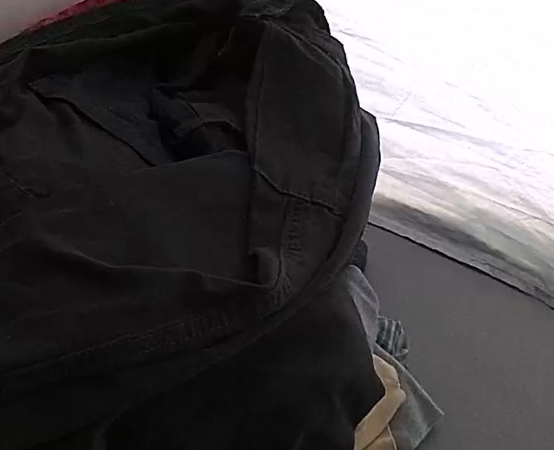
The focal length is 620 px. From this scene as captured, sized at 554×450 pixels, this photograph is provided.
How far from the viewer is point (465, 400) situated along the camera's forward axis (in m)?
0.367

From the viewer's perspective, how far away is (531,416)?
36.1cm

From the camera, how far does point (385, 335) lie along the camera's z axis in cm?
40.1

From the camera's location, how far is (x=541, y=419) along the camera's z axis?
36.0 cm

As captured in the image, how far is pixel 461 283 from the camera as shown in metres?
0.455

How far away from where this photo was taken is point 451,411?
0.359 metres

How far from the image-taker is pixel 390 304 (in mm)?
427
